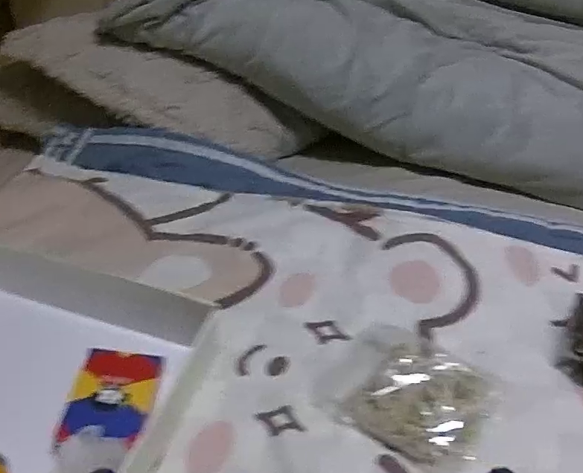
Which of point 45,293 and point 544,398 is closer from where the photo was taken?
point 544,398

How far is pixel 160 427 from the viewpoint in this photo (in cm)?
32.9

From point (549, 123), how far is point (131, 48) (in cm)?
52.4

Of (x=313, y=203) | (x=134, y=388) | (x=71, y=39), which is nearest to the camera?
(x=134, y=388)

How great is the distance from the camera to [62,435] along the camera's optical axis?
32.8 centimetres

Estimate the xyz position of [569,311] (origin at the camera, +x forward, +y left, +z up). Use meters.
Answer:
(0.436, -0.241, -0.057)

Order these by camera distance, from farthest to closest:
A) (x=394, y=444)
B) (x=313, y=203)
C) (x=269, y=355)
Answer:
(x=313, y=203)
(x=269, y=355)
(x=394, y=444)

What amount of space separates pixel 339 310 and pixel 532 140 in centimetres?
35.0

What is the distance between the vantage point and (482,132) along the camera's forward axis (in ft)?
2.093

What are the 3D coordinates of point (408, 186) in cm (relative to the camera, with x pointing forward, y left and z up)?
(66.6, -14.1, 6.3)

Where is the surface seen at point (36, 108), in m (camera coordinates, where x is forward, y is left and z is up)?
(0.715, 0.356, 0.194)

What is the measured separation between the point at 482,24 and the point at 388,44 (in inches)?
6.64

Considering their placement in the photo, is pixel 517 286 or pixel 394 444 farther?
pixel 517 286

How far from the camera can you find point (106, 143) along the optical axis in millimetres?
650

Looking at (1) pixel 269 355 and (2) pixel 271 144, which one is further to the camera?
(2) pixel 271 144

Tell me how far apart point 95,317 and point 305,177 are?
0.302 m

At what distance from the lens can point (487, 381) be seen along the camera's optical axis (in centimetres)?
38.2

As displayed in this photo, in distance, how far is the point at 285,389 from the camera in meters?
0.390

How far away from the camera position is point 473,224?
1.739 feet

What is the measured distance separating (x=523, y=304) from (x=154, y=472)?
1.066 ft

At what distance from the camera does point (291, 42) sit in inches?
25.66

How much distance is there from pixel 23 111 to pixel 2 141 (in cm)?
7.7

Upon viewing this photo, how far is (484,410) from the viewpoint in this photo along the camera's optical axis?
0.361 m
